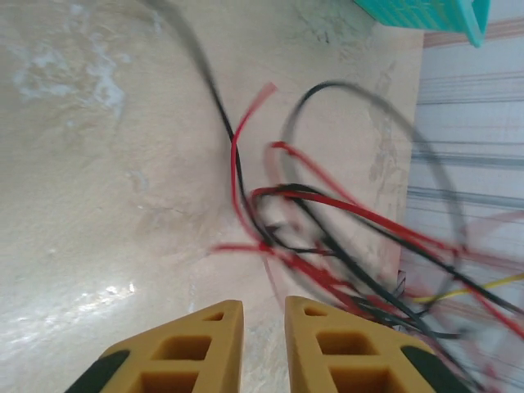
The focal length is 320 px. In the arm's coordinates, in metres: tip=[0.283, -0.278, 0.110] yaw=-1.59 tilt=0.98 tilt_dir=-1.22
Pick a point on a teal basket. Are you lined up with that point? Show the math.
Teal basket: at (464, 16)
Going straight down, the gripper lands at: (99, 249)
Error right in the image ≈ 0.225 m
Error up in the image ≈ 0.146 m
Image right, in the arm's axes = (cos(yaw), sin(yaw)) = (cos(-1.59), sin(-1.59)) = (-0.019, -1.000)
Image up, in the arm's axes = (-sin(yaw), cos(yaw)) = (1.000, -0.019)
Move = error right * image right + error up * image up = 0.225 * (-0.019, -1.000) + 0.146 * (1.000, -0.019) = (0.142, -0.228) m
Goal = tip + move = (0.283, -0.278) + (0.142, -0.228) = (0.425, -0.506) m
Distance to move = sqrt(0.142^2 + (-0.228)^2) = 0.269 m
Lined up (within 0.02 m)? 0.269 >= 0.02, so no
